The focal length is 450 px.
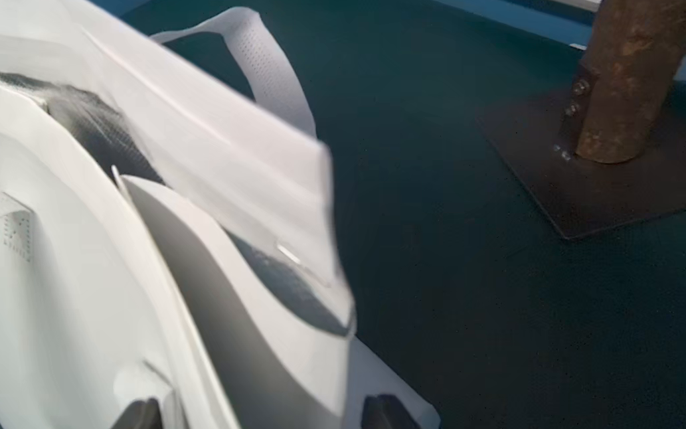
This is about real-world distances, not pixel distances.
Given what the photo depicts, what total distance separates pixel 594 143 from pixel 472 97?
12.2 cm

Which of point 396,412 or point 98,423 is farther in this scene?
point 98,423

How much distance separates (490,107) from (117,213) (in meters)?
0.432

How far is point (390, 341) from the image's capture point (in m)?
0.337

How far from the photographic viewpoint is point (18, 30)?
10.7cm

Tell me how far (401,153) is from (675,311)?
21.6cm

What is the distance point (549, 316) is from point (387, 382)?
11.8 centimetres

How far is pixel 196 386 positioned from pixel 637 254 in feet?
1.200

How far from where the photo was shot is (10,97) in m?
0.118

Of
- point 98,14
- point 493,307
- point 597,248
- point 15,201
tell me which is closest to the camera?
point 98,14

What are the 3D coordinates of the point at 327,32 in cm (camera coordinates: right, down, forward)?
(-2.4, -22.6, 58.6)

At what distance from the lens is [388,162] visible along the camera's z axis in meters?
0.439

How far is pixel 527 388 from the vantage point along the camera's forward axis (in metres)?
0.317

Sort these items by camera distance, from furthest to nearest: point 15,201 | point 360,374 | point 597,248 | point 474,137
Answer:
point 474,137 > point 597,248 > point 360,374 > point 15,201

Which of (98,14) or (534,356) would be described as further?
(534,356)

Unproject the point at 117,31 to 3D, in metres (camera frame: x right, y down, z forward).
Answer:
(-0.049, -0.037, 0.087)

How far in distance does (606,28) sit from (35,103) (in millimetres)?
354

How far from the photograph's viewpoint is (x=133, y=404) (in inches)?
3.35

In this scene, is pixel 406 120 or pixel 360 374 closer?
pixel 360 374

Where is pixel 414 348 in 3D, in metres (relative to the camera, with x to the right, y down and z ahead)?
(0.045, 0.085, 0.334)

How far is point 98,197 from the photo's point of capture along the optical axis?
104 millimetres

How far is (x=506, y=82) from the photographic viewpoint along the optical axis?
493 mm

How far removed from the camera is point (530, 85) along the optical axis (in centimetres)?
48.6
